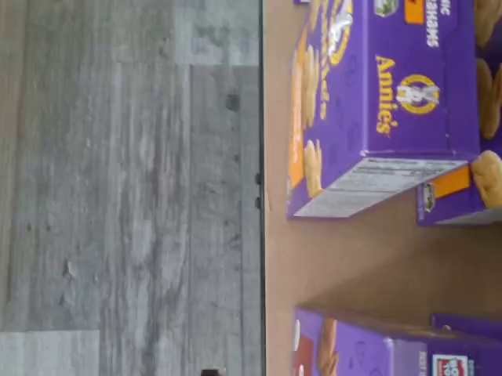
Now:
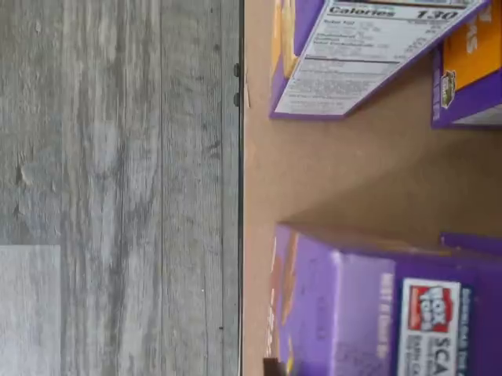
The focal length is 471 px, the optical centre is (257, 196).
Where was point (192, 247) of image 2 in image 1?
[216, 330]
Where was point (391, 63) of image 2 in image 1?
[388, 192]
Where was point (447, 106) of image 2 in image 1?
[429, 210]
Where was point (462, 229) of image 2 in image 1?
[449, 311]
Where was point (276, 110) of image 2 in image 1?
[294, 215]
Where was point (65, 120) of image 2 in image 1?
[108, 219]
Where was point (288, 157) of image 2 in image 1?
[302, 250]
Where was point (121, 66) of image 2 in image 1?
[157, 175]
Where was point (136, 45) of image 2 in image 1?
[170, 157]
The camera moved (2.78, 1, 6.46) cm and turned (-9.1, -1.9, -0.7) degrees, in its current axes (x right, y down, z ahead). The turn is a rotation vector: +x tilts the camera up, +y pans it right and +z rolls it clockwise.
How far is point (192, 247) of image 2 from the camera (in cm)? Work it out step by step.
Same point in image 1: (216, 330)
Lens distortion: small
Corrected for the turn = (216, 330) rotated by (9.1, 1.9, 0.7) degrees = (232, 251)
Shift in x = 232 − 192 = 40 px
Pixels from centre = 232 − 257 = -25 px
Depth = (focal length × move right − pixels from centre × move ahead) / shift = (471 × 2.78 − (-25) × 6.46) / 40 = (1309.38 − (-161.5)) / 40 = 1470.88 / 40 = 36.8 cm
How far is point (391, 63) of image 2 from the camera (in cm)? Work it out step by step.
Same point in image 1: (388, 192)
Lens distortion: small
Corrected for the turn = (388, 192) rotated by (9.1, 1.9, 0.7) degrees = (407, 118)
Shift in y = 118 − 63 = 55 px
Pixels from centre = 118 − 196 = -78 px
Depth = (focal length × move down − pixels from centre × move ahead) / shift = (471 × 1 − (-78) × 6.46) / 55 = (471 − (-503.88)) / 55 = 974.88 / 55 = 17.7 cm
